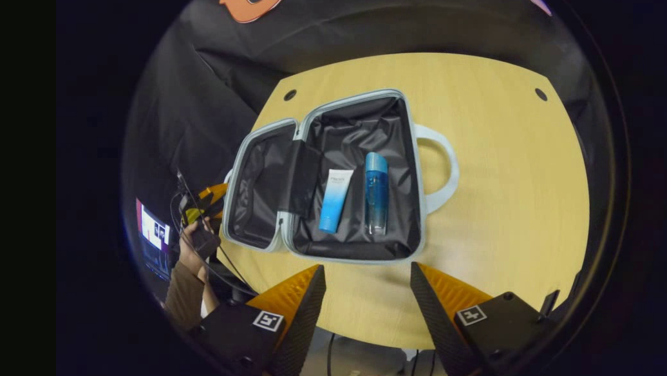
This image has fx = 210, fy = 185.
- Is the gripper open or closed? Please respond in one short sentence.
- The gripper is open.
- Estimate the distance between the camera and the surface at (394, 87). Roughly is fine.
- 43 cm
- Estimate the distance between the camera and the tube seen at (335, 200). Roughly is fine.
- 38 cm
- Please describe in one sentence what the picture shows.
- The picture shows an open small case with a black lining on a light wooden table, containing a white and blue tube and a blue bottle, with two black and orange gripper fingers in the foreground and a person's hand at the left.
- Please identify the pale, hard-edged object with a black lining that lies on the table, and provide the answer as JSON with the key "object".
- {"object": "small suitcase"}
